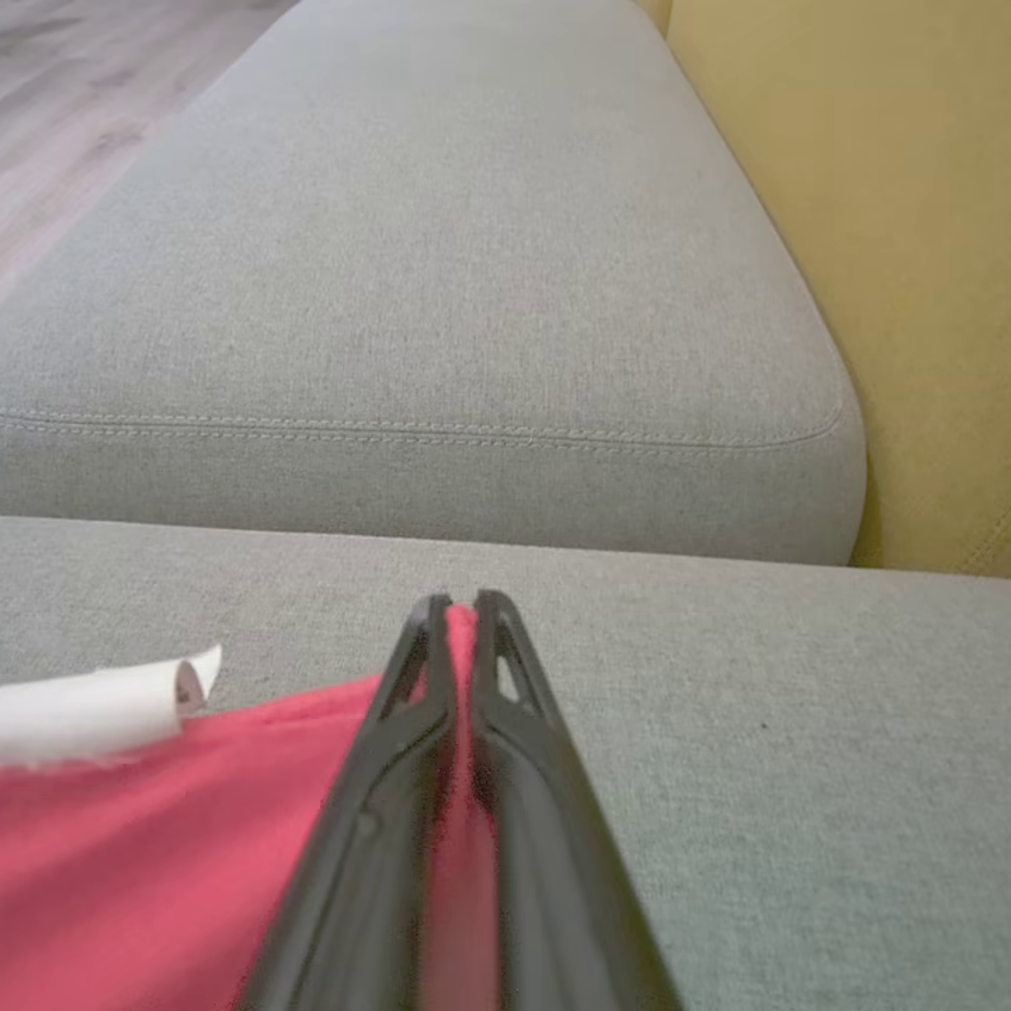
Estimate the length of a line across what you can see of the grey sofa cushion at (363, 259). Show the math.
Actual span: about 49.2 cm
Endpoints: (62, 242), (803, 286)
Span in pixels = sqrt((803 - 62)^2 + (286 - 242)^2) = 742 px
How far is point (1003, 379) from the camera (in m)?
0.328
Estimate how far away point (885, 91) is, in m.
0.427
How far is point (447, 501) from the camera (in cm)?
37.0
